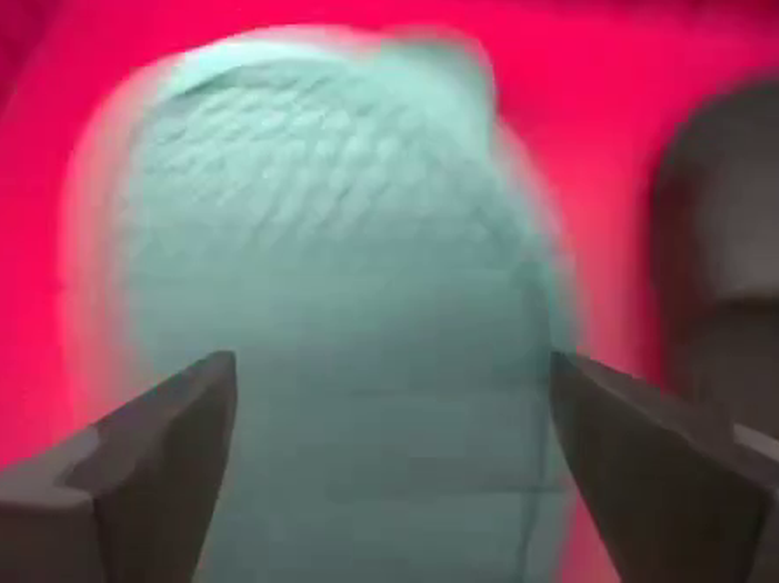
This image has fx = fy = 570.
Query: Suppose someone mistakenly exchanged the positions of the teal slide at (317,253) and the black slide at (772,253). Would the black slide at (772,253) end up on the left or right of the teal slide at (317,253) from this camera's view?
[A] right [B] left
Result: [B] left
Query: Held up as a printed transparency and seen from its printed side, which side of the black slide at (772,253) would the teal slide at (317,253) be on, right or left?
[A] right [B] left
Result: [B] left
